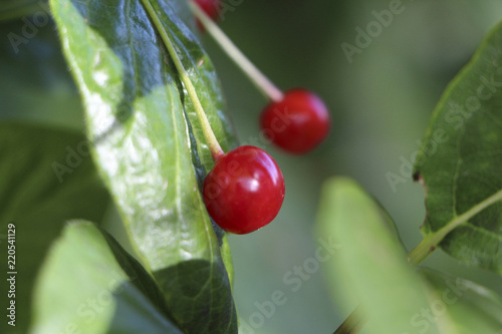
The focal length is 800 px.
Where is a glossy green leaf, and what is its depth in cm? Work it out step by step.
Pixel: (96, 289)
Edges: (44, 267), (181, 331)
Span in the image = sqrt((181 - 44)**2 + (331 - 267)**2) = 151 px
Physical span ~ 1.5 cm
Distance from the camera = focal length * physical span / span in the image = 800 * 1.5 / 151 = 7.9 cm
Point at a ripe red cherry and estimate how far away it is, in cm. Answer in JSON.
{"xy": [244, 190], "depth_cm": 8.3}
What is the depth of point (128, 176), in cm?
6.9
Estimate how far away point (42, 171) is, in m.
0.106
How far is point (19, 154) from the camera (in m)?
0.105
